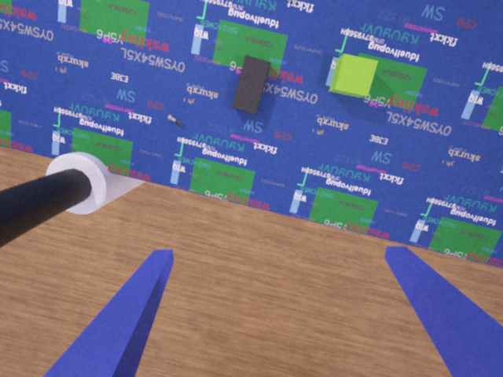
### Shift needed to aim at the cube at (353, 75), excluding any forward motion in cm? Round it. Return JSON. Positive means right and down.
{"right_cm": 10, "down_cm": -6}

### Forward distance along the approach axis, fingertips to the bolt in cm? Round it. Return JSON.
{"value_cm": 29}

### how much to nudge the hand left or right for the bolt
[cm] Round it. Return JSON. Positive means right.
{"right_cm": -12}

### How far does the block at (251, 85) lie from the point of view of this shot in cm? Round it. Return JSON.
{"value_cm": 37}

### gripper axis vs the block at (251, 85): inside 2 centimetres? Return JSON.
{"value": false}

### What's the sideways correction so the jaws line up with the point at (466, 181) in cm? Round it. Return JSON. Positive means right.
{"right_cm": 28}

### distance from fingertips to the point at (89, 69) in cm? Round it. Return JSON.
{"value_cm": 40}

### Give me the in-plane correction for aiming the gripper at the point at (464, 79). [cm] Round it. Return JSON. Count right and down as positive.
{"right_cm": 25, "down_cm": -5}

